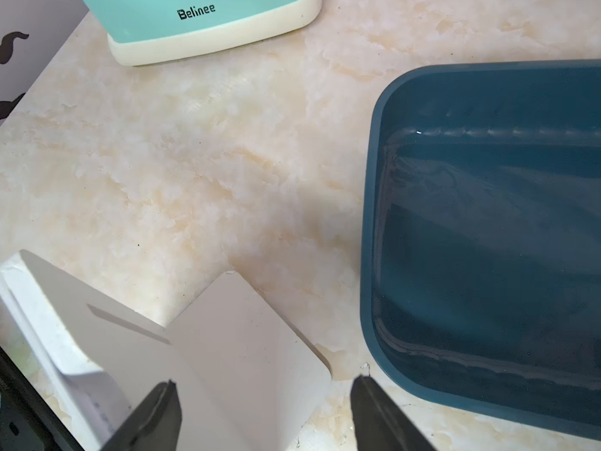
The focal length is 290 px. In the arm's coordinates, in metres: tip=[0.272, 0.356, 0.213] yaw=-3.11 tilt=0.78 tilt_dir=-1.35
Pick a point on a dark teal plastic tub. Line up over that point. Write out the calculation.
Dark teal plastic tub: pixel (524, 251)
Going straight down, the gripper lands at: (304, 353)
Offset right in the picture ≈ 0.203 m
Offset up in the picture ≈ 0.086 m
Picture right, in the arm's axes = (cos(yaw), sin(yaw)) = (cos(-3.11), sin(-3.11)) = (-1.000, -0.032)
Picture up, in the arm's axes = (-sin(yaw), cos(yaw)) = (0.032, -1.000)
Move = offset right × picture right + offset up × picture up = 0.203 × (-1.000, -0.032) + 0.086 × (0.032, -1.000) = (-0.200, -0.092) m
Goal = tip + move = (0.272, 0.356) + (-0.200, -0.092) = (0.072, 0.264) m
Distance to move = √((-0.200)² + (-0.092)²) = 0.220 m
Lined up before the move (within 0.02 m)? 0.220 ≥ 0.02, so no
